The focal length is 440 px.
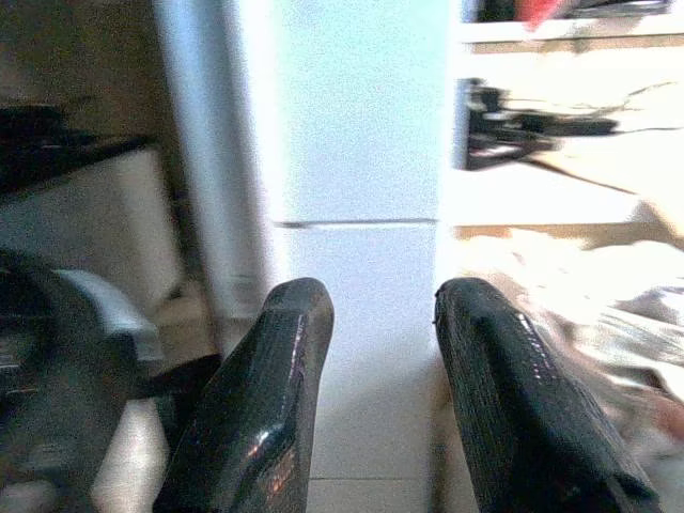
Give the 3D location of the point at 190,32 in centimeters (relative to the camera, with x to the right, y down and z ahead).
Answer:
(-9.1, -13.3, 25.6)

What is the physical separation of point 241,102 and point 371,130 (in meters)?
0.087

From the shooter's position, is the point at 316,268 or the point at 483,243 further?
the point at 483,243

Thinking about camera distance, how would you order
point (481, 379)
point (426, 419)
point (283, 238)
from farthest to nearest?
point (426, 419), point (283, 238), point (481, 379)

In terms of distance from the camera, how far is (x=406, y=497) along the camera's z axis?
454mm

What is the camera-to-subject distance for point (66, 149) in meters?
0.883

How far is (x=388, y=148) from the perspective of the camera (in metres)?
0.298

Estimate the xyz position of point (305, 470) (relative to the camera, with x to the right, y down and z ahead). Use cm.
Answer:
(-0.6, 3.5, 7.1)

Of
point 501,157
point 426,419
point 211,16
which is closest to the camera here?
point 211,16

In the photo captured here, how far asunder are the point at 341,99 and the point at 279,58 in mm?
47

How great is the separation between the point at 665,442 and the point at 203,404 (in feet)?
1.038

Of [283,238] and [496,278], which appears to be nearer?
[283,238]

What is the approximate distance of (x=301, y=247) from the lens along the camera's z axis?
333 mm

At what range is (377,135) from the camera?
0.294 meters

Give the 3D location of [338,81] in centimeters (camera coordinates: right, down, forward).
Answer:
(-0.4, -11.3, 28.0)

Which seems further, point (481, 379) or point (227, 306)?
point (227, 306)

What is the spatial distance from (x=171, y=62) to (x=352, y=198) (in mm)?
146

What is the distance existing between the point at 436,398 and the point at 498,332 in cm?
34.8

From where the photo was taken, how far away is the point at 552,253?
0.413m

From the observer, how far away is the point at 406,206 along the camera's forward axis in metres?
0.317

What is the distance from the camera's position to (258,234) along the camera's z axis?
1.063 feet

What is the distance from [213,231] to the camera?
32.3 cm

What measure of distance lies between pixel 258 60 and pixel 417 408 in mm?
318
